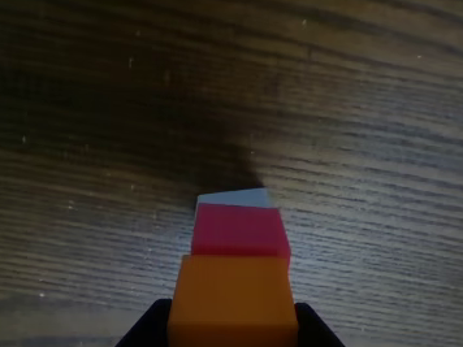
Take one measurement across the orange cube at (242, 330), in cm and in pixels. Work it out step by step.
Real size ~ 2.4 cm
Edges: (168, 330), (297, 330)
Size in the image = 297 - 168 = 129 px
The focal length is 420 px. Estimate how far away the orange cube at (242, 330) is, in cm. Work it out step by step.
Distance = focal length * real size / size in the image = 420 * 2.4 / 129 = 7.8 cm
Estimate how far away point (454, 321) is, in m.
0.177
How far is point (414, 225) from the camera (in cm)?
16.3
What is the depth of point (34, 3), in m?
0.138
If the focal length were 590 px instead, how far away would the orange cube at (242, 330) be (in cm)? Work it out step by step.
Distance = focal length * real size / size in the image = 590 * 2.4 / 129 = 11.0 cm
